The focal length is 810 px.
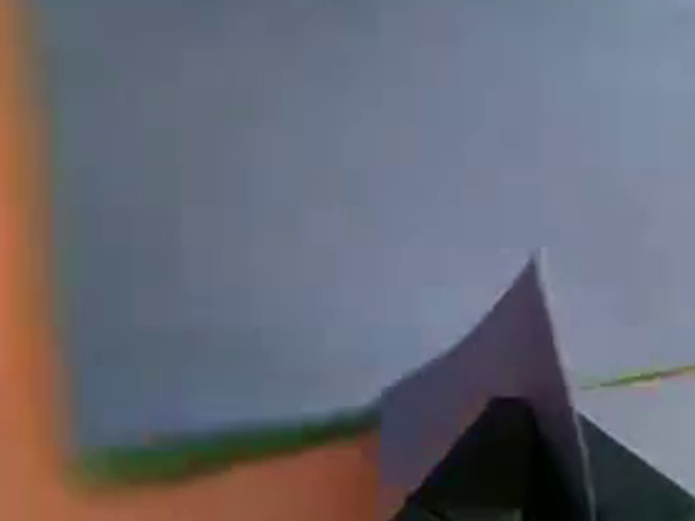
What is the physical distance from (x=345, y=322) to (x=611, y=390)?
3.30 inches

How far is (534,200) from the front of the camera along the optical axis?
23.8 cm

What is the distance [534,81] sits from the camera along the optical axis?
0.247m

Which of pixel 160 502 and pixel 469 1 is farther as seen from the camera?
pixel 469 1

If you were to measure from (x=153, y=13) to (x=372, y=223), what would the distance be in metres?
0.077

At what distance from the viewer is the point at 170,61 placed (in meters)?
0.216

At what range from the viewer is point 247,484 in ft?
0.657

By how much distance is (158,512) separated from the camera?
194 mm

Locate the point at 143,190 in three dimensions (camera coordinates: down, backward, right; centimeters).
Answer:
(-1.7, -20.7, -4.9)

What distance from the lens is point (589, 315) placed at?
235 millimetres

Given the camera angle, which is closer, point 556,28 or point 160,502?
point 160,502

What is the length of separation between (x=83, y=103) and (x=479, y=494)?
0.541 feet

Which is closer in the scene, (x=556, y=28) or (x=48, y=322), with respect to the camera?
(x=48, y=322)

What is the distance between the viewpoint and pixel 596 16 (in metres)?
0.258

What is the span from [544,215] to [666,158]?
5.2 centimetres

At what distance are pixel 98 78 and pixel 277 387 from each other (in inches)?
3.45

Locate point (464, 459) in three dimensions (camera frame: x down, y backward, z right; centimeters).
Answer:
(2.1, -8.3, 1.2)

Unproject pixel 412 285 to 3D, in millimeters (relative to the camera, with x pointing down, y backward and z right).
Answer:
(7, -222, 18)

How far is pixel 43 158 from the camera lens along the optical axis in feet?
0.665

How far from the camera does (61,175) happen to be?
0.203m
